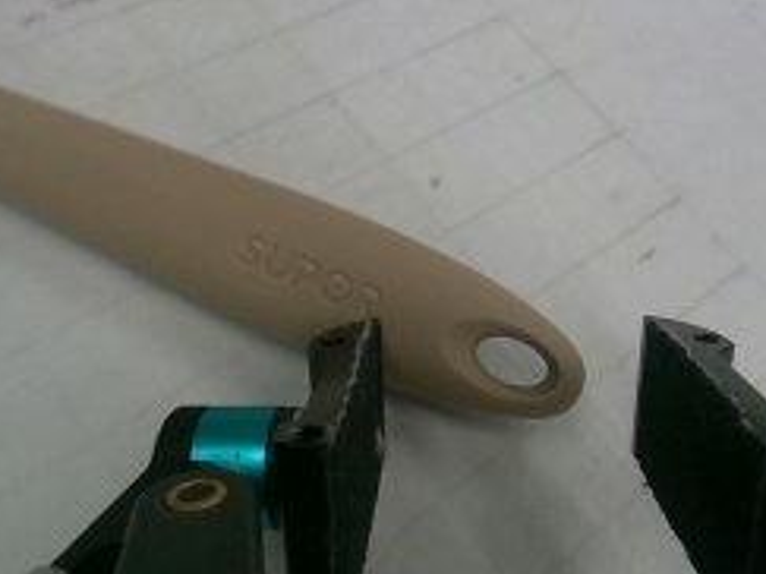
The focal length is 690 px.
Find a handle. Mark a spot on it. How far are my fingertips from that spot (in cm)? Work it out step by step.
Where the fingertips would meet: pixel (494, 389), depth ≈ 11.2 cm
Handle: pixel (266, 253), depth ≈ 9.4 cm
Ahead = object depth - fingertip depth = 9.4 - 11.2 = -1.8 cm
Right of the fingertips ≈ -3.3 cm
Down from the fingertips ≈ -2.0 cm
Distance = sqrt(ahead^2 + right^2 + down^2) = sqrt((-1.8)^2 + (-3.3)^2 + (-2.0)^2) = 4.3 cm
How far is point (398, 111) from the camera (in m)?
0.139
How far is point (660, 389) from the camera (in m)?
0.091
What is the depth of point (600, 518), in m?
0.113
